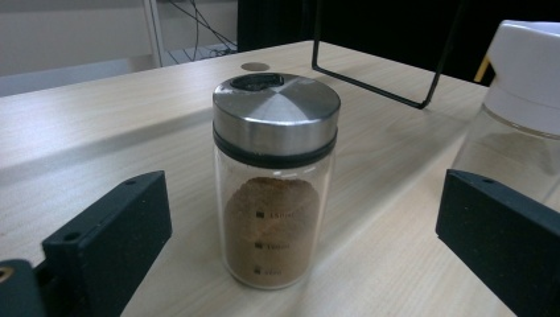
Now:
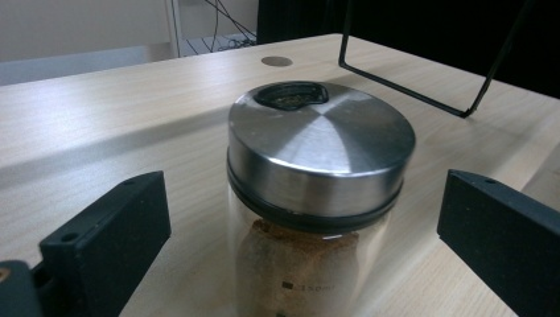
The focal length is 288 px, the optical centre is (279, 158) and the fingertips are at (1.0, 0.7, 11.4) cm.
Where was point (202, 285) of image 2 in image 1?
[198, 246]
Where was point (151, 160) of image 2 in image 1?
[145, 154]
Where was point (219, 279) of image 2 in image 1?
[212, 240]
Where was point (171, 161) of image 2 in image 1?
[163, 154]
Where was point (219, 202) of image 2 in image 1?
[209, 184]
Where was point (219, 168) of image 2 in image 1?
[207, 157]
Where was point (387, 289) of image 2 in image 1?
[348, 241]
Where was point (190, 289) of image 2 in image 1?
[187, 249]
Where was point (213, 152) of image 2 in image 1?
[201, 145]
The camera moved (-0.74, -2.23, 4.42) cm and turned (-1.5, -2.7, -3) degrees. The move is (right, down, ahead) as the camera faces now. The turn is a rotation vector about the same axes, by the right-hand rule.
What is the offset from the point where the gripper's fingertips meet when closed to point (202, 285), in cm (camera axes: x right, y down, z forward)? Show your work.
In image 1: (198, 246)
Lens distortion: small
Without the rotation = (198, 246) rotated by (1.5, 2.7, 3) degrees = (209, 233)
Disparity in y = 233 - 285 = -52 px
Pixels from centre = 233 - 158 = 75 px
Depth = (focal length · move down - pixels from centre · move ahead) / disparity = (288 · (-2.23) - 75 · 4.42) / (-52) = (-642.24 - 331.5) / (-52) = -973.74 / (-52) = 18.7 cm
Right of the camera = (x - centre x) · depth / focal length = (202 - 279) · 18.7 / 288 = -5.0 cm
Down from the camera = (y - centre y) · depth / focal length = (285 - 158) · 18.7 / 288 = 8.2 cm
From the fingertips = (right, down, depth) - fingertips = (-5.0, 8.2, 18.7) - (1.0, 0.7, 11.4) = (-6.0, 7.5, 7.3) cm
Would the fingertips close on that exact spot? no
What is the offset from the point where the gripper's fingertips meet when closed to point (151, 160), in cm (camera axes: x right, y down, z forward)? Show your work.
In image 1: (145, 154)
Lens distortion: small
Without the rotation = (145, 154) rotated by (1.5, 2.7, 3) degrees = (162, 140)
Disparity in y = 140 - 160 = -20 px
Pixels from centre = 140 - 158 = -18 px
Depth = (focal length · move down - pixels from centre · move ahead) / disparity = (288 · (-2.23) - (-18) · 4.42) / (-20) = (-642.24 - (-79.56)) / (-20) = -562.68 / (-20) = 28.1 cm
Right of the camera = (x - centre x) · depth / focal length = (151 - 279) · 28.1 / 288 = -12.5 cm
Down from the camera = (y - centre y) · depth / focal length = (160 - 158) · 28.1 / 288 = 0.2 cm
From the fingertips = (right, down, depth) - fingertips = (-12.5, 0.2, 28.1) - (1.0, 0.7, 11.4) = (-13.5, -0.5, 16.7) cm
Would the fingertips close on that exact spot? no
